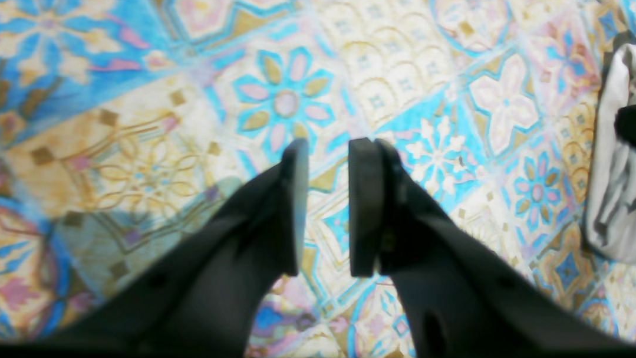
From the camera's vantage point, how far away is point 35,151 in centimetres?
16.4

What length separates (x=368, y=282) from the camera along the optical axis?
0.732 ft

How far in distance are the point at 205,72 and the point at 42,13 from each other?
0.255ft

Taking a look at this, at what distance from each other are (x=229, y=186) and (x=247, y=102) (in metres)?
0.051

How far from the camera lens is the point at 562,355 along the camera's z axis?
3.8cm

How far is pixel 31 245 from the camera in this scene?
0.538 feet

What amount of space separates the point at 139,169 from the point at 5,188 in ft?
0.188

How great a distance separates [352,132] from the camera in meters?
0.218

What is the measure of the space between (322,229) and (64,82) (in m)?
0.159

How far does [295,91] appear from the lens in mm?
204

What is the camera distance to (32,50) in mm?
163

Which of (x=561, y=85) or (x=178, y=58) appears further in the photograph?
(x=561, y=85)

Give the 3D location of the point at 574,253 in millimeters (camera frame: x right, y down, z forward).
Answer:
(258, 75, 302)

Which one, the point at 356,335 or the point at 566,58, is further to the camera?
the point at 566,58

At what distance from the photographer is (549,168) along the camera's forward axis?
11.30 inches

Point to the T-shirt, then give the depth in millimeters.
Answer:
(634, 200), 317 millimeters

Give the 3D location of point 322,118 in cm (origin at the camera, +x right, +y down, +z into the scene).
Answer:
(0.4, -4.0, 21.1)
